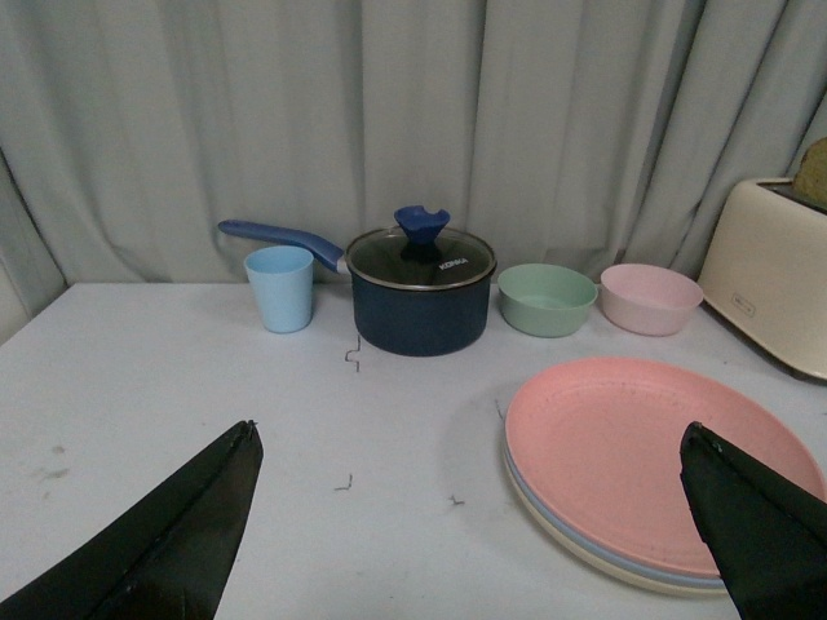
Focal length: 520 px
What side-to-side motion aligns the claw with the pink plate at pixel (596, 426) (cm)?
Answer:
Right: 15.5 cm.
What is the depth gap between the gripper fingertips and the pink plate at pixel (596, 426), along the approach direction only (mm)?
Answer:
Around 271 mm.
